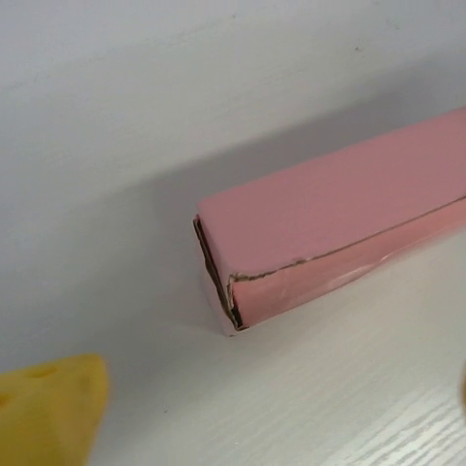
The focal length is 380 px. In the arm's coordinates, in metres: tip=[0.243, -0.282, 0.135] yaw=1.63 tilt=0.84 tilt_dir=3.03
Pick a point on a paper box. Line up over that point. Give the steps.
Paper box: at (358, 209)
Going straight down, the gripper lands at: (245, 376)
Offset right in the picture ≈ 0.033 m
Offset up in the picture ≈ 0.059 m
Picture right, in the arm's axes = (cos(yaw), sin(yaw)) = (cos(1.63), sin(1.63)) = (-0.059, 0.998)
Picture up, in the arm's axes = (-sin(yaw), cos(yaw)) = (-0.998, -0.059)
Move = offset right × picture right + offset up × picture up = 0.033 × (-0.059, 0.998) + 0.059 × (-0.998, -0.059) = (-0.061, 0.029) m
Goal = tip + move = (0.243, -0.282) + (-0.061, 0.029) = (0.182, -0.253) m
Distance to move = √((-0.061)² + 0.029²) = 0.068 m
Lined up before the move (within 0.02 m)? 0.068 ≥ 0.02, so no
